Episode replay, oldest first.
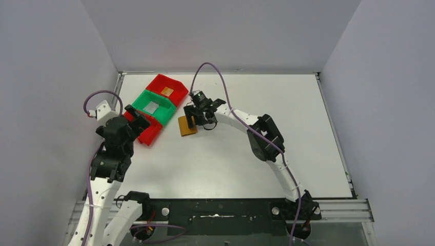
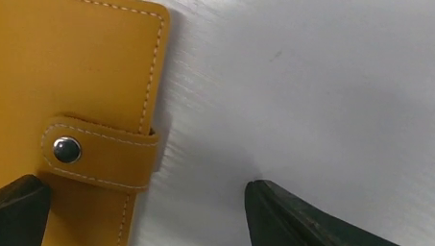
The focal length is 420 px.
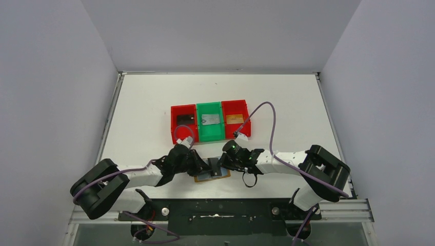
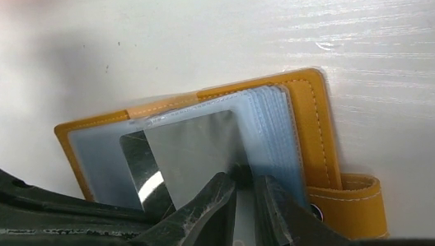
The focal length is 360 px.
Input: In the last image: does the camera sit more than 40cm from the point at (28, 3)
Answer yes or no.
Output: No
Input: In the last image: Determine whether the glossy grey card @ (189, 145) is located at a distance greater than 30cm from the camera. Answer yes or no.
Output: No
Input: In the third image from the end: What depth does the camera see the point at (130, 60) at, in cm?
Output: 13.0cm
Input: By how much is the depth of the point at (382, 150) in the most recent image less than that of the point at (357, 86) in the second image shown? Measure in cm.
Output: 2.1cm
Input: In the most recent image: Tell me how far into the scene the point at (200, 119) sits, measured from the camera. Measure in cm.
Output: 15.7cm
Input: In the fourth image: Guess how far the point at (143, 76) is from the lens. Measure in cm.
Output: 18.2cm
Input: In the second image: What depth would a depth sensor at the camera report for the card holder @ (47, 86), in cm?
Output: 13.3cm
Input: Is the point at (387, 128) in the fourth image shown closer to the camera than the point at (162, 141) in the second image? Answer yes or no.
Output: Yes
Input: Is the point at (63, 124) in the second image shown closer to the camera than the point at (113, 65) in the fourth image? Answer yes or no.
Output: Yes
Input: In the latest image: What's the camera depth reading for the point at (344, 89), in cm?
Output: 12.4cm
